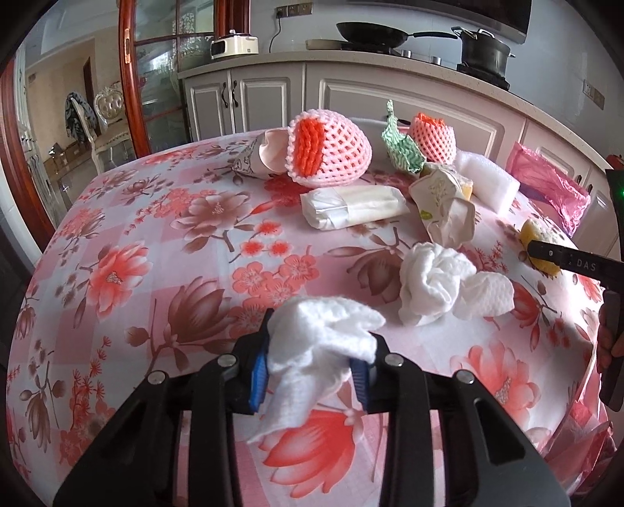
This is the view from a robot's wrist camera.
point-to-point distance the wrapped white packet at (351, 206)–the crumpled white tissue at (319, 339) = 14.1 cm
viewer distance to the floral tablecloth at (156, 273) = 16.7 cm
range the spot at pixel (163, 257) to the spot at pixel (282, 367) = 15.7 cm
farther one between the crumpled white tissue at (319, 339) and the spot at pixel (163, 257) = the spot at pixel (163, 257)
